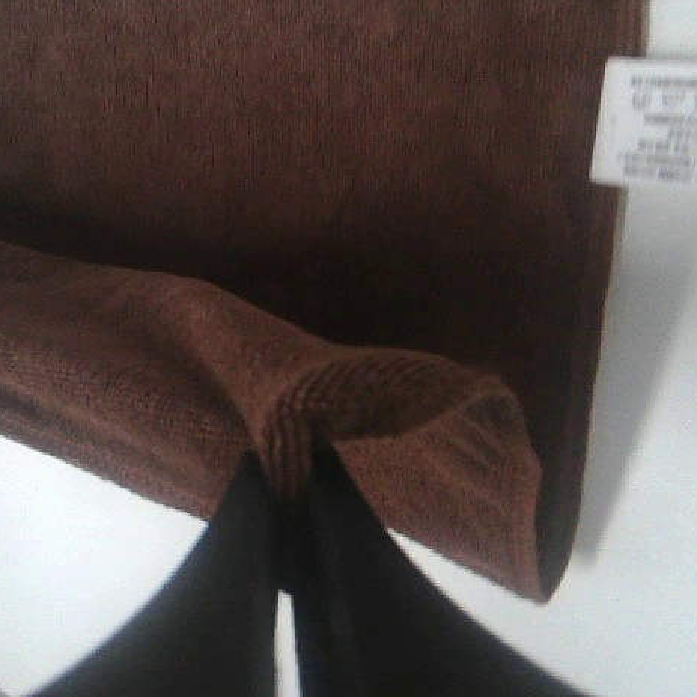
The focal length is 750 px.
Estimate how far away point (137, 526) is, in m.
0.282
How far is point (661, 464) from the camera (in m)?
0.164
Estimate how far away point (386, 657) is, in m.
0.066
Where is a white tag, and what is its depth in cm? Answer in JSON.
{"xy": [679, 121], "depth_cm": 15.3}
